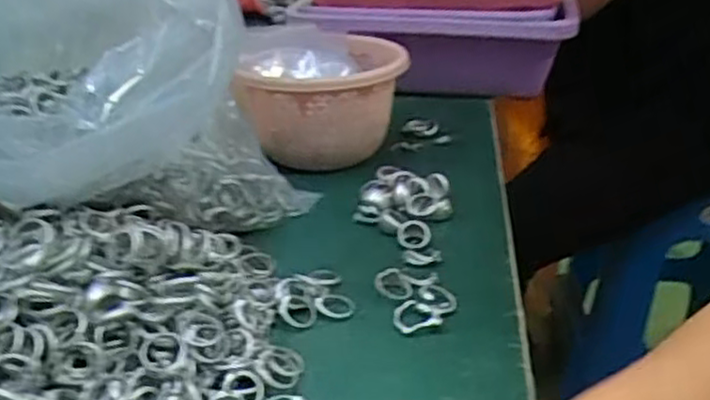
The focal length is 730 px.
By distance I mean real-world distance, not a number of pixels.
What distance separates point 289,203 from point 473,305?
174mm

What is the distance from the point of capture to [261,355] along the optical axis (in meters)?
0.37

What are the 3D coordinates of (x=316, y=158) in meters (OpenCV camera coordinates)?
(-0.032, -0.035, 0.606)

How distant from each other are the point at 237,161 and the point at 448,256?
0.16 m

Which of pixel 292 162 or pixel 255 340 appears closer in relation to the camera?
pixel 255 340

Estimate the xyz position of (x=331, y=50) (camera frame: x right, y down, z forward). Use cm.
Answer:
(-2.1, -12.9, 62.7)

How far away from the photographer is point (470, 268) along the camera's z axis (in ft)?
1.50

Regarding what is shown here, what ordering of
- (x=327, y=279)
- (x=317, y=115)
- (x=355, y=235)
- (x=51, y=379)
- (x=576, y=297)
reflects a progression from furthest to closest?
1. (x=576, y=297)
2. (x=317, y=115)
3. (x=355, y=235)
4. (x=327, y=279)
5. (x=51, y=379)

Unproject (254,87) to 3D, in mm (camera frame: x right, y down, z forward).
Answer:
(-77, -85, 551)

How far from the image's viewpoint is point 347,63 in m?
0.62

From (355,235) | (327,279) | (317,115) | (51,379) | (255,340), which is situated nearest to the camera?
(51,379)

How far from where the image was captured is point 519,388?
36.0cm

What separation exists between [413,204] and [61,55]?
27.3 centimetres

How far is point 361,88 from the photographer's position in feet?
1.79

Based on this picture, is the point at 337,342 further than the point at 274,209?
No

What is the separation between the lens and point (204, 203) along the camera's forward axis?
47.6 centimetres

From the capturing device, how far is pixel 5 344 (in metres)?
0.32

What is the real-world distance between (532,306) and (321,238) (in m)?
0.94

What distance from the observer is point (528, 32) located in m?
0.68

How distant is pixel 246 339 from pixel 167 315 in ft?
0.14

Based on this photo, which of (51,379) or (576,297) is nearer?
(51,379)

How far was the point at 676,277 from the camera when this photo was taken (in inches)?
56.70

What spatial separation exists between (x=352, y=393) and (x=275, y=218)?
18.7 cm
